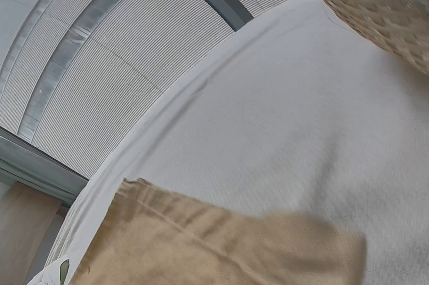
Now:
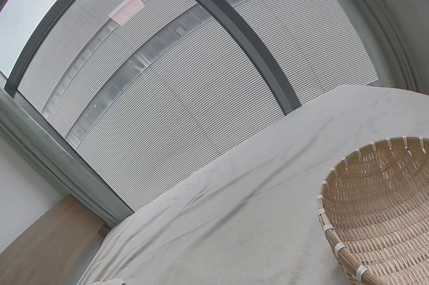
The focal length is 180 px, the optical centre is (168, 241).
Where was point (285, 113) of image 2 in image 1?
[235, 30]
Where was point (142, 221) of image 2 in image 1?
[92, 183]
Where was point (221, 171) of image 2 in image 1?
[169, 94]
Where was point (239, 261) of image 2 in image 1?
[194, 159]
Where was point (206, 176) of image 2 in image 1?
[153, 109]
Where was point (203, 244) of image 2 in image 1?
[143, 168]
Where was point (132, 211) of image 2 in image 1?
[87, 179]
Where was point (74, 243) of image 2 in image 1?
[31, 233]
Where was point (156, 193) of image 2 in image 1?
[108, 152]
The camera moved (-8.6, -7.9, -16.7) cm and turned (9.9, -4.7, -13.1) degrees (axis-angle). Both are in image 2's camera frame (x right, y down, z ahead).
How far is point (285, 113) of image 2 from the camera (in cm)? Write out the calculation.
In image 1: (235, 30)
Lens distortion: too large to triangulate
Depth: about 82.8 cm
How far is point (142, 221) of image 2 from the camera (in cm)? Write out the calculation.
In image 1: (92, 183)
Lens distortion: too large to triangulate
Depth: about 103.4 cm
